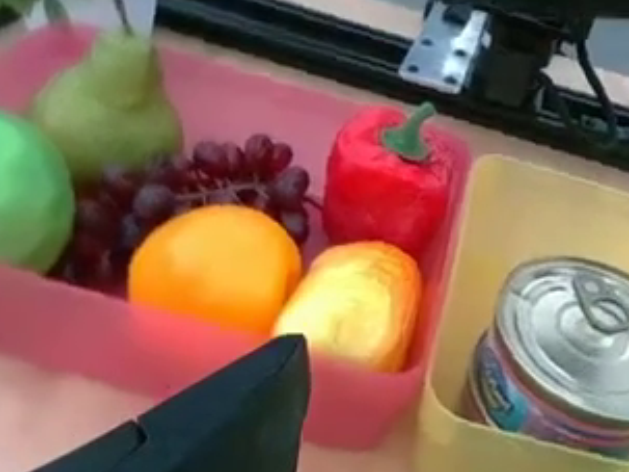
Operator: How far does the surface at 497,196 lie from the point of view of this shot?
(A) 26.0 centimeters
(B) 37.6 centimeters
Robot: B
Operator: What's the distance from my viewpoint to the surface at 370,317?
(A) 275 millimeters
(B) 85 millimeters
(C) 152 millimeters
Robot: A
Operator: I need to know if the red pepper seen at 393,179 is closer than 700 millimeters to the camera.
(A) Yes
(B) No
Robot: A
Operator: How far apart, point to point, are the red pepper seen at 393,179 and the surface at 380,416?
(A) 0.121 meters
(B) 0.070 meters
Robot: A
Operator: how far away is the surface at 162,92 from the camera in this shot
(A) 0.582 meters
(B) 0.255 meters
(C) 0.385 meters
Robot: C
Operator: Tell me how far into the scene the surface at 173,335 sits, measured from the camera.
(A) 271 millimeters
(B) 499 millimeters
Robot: A
